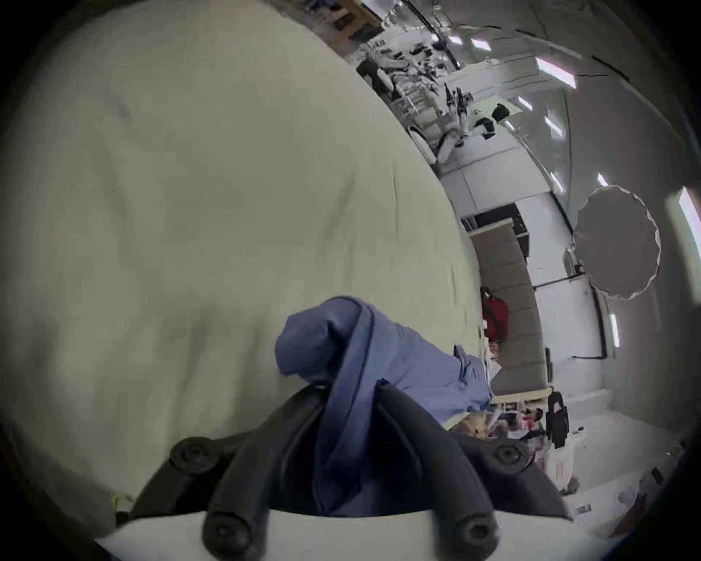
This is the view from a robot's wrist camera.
depth from camera for the point at (170, 237)
Give it in centimetres. Answer in a sentence.
The camera is separated from the point at (170, 237) by 9.8 cm.
If I'm looking through this camera, how far away is the point at (377, 223) in centimetres? Answer in a sentence.
The distance from the camera to the point at (377, 223) comes out to 30.0 cm.
For the point at (426, 294) and the point at (467, 218), whose distance to the camera is larger? Answer in a sentence.
Between the point at (426, 294) and the point at (467, 218), the one lying at greater depth is the point at (467, 218).
Please report the distance between the lens and the point at (178, 203). Give it in centimetres. Answer in a sentence.
The distance from the camera to the point at (178, 203) comes out to 10.4 cm.
How far does the camera sit from the point at (486, 143) in centimetres? Answer in a sentence.
As far as I can tell, the point at (486, 143) is 258.3 cm from the camera.
